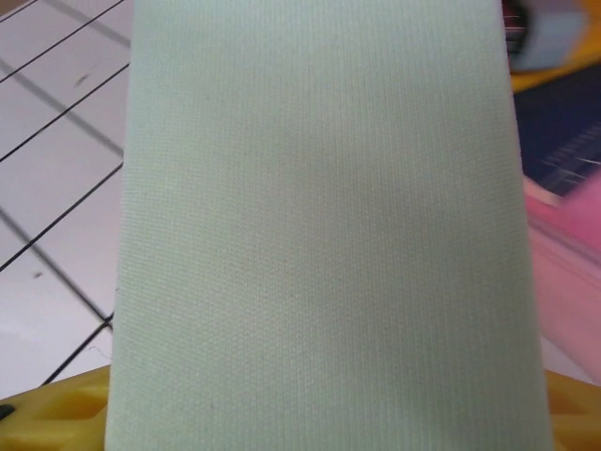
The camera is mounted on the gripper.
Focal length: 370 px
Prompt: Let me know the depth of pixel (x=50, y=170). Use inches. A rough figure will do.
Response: 13

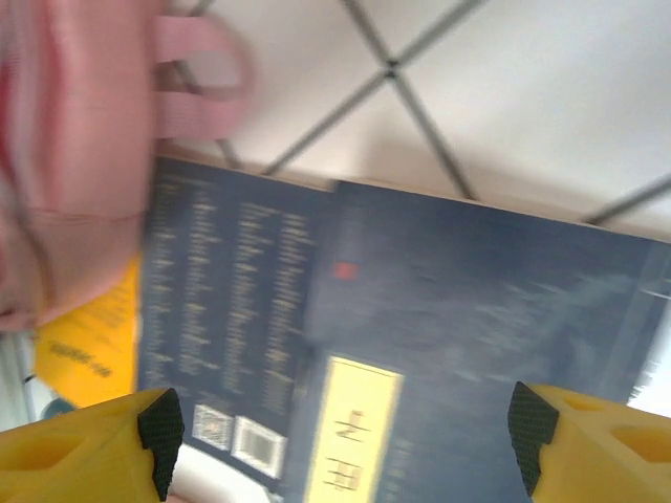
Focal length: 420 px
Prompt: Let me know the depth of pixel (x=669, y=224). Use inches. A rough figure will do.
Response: 6

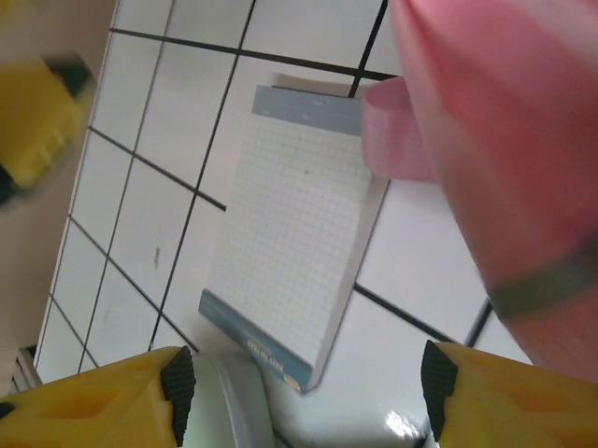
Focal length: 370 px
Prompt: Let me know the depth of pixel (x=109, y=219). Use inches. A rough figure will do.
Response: 14

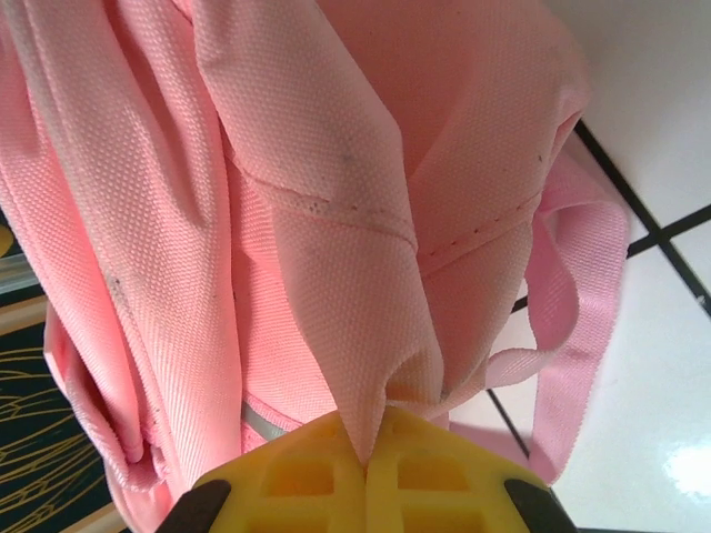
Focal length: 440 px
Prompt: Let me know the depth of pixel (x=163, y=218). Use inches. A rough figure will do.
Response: 3

